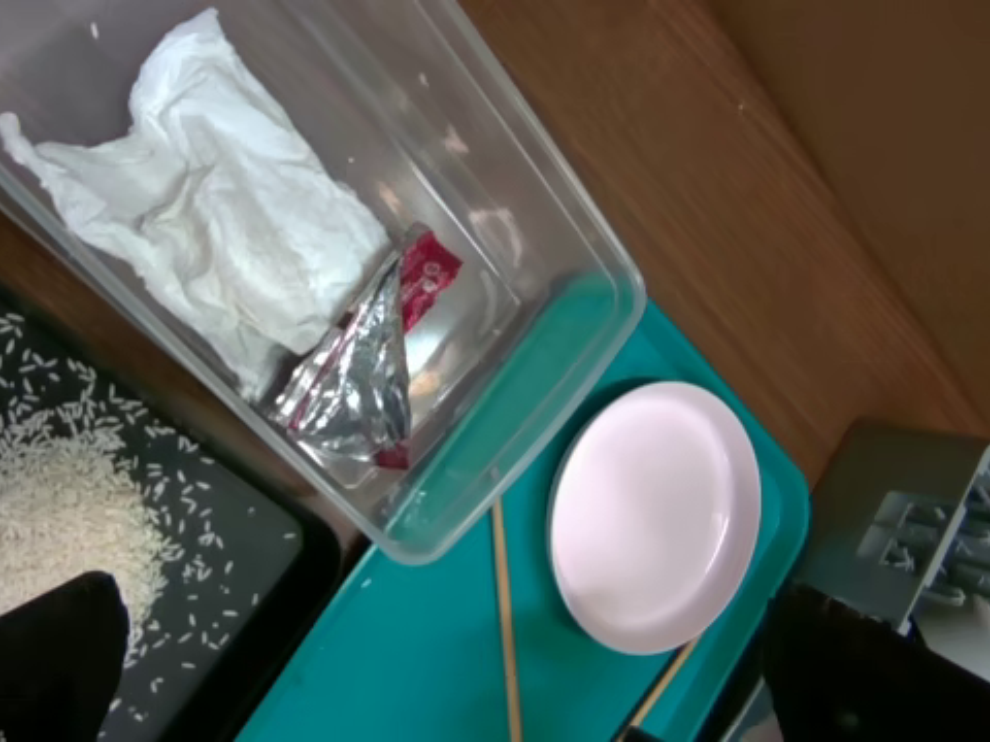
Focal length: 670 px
The plate at <658, 481> lies roughly 41.1 centimetres from the fingertips.
